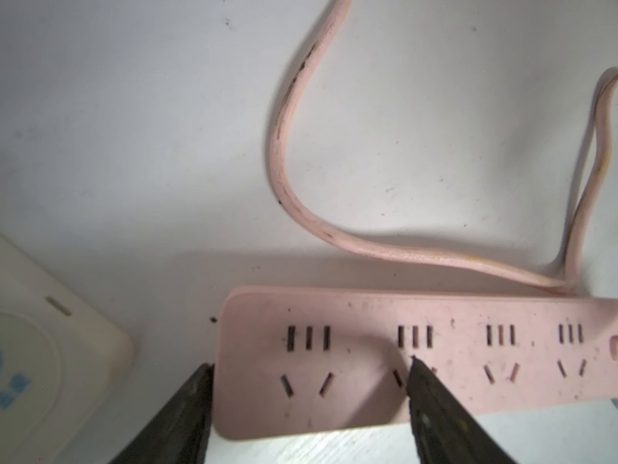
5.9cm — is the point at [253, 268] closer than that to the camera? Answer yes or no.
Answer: no
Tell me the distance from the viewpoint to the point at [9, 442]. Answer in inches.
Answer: around 3.0in
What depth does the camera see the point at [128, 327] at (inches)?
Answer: around 4.0in
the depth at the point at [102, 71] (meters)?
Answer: around 0.105m
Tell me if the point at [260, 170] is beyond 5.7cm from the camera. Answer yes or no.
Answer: yes
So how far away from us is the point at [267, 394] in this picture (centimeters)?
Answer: around 8.6cm
